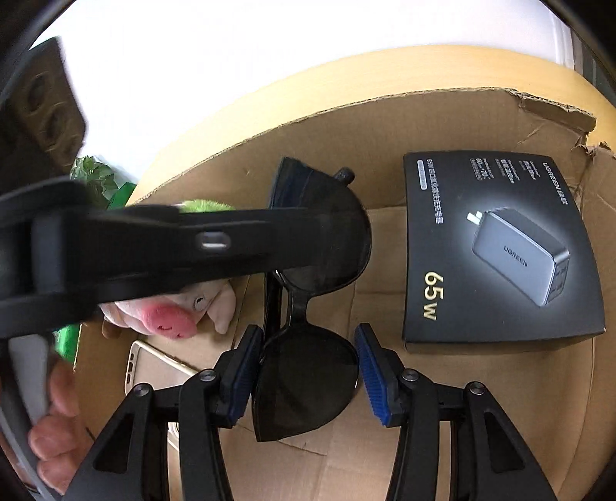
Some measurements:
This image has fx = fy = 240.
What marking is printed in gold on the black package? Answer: It has "65W" printed on it in gold.
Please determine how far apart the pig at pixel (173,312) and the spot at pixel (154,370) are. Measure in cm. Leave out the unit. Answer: 12.8
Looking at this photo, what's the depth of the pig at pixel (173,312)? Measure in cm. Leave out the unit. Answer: 13.3
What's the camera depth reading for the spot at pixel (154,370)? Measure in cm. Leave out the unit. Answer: 19.6
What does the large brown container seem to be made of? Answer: It seems to be made of cardboard.
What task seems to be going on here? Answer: The gripper seems to be picking up or putting down a pair of sunglasses.
